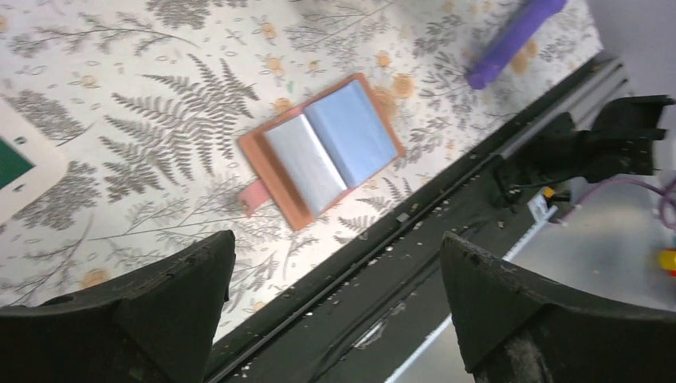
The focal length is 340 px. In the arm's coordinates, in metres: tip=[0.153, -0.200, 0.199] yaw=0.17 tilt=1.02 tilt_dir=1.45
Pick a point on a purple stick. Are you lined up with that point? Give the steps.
Purple stick: at (498, 56)
Going straight down, the gripper lands at: (248, 230)
Gap right in the picture ≈ 0.310 m
Gap up in the picture ≈ 0.226 m
Picture right, in the arm's axes = (cos(yaw), sin(yaw)) = (cos(0.17), sin(0.17)) = (0.986, 0.169)
Picture up, in the arm's axes = (-sin(yaw), cos(yaw)) = (-0.169, 0.986)
Move = gap right × picture right + gap up × picture up = 0.310 × (0.986, 0.169) + 0.226 × (-0.169, 0.986) = (0.267, 0.275) m
Target = tip + move = (0.153, -0.200) + (0.267, 0.275) = (0.420, 0.075) m
Length of the move = √(0.267² + 0.275²) = 0.383 m
Lined up (within 0.02 m)? 0.383 ≥ 0.02, so no
